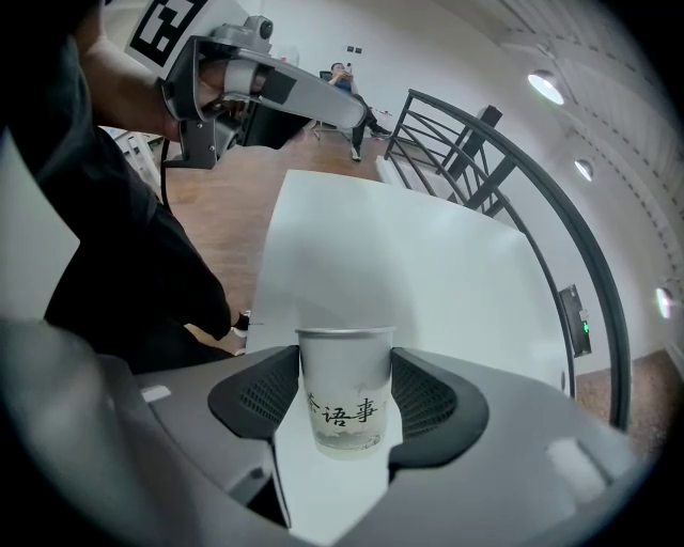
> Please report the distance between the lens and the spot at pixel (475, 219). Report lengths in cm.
32.4 centimetres
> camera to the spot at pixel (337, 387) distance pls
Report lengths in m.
0.091 metres
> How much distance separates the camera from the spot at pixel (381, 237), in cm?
23.4 centimetres
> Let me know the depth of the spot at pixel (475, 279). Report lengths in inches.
9.4 inches
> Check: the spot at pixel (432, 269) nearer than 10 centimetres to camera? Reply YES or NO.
NO
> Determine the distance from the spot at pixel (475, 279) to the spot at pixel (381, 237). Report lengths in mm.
186 millimetres
